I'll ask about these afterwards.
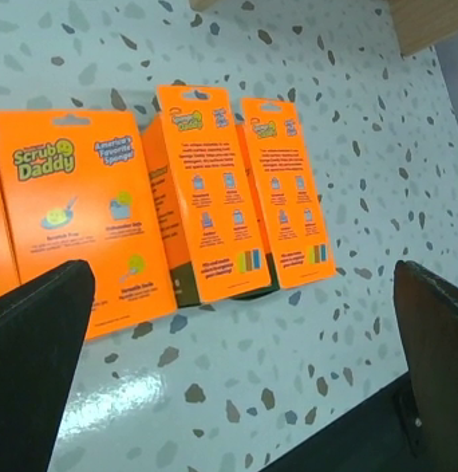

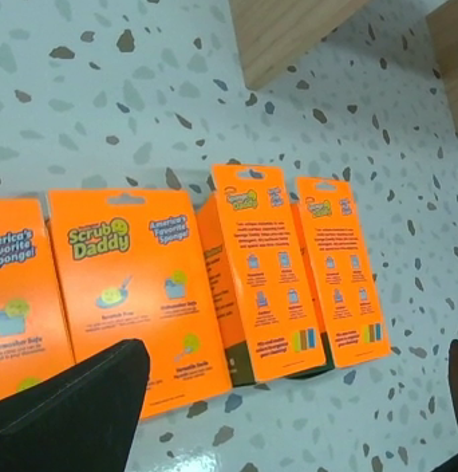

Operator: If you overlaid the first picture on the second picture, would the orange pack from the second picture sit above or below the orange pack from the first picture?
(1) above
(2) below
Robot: 2
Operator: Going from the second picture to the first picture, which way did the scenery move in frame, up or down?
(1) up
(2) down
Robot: 1
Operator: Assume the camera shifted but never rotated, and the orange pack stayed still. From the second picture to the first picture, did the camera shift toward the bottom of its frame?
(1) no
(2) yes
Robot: 2
